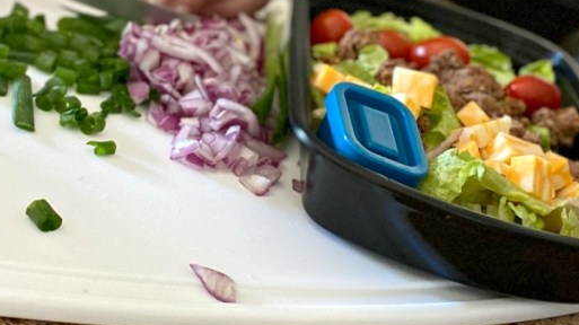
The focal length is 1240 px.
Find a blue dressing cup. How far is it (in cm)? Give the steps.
Pixel: (374, 132)
Edges: (327, 95), (426, 174)
Size in pixels = √((426 - 327)² + (174 - 95)²) = 127 px
Actual size ≈ 5.8 cm
Distance from the camera = focal length × actual size / size in pixels = 1240 × 5.8 / 127 = 56.6 cm
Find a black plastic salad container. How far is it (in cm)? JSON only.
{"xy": [462, 227], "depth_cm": 53.9}
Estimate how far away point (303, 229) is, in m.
0.585
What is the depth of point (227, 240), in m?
0.569
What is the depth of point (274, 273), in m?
0.556
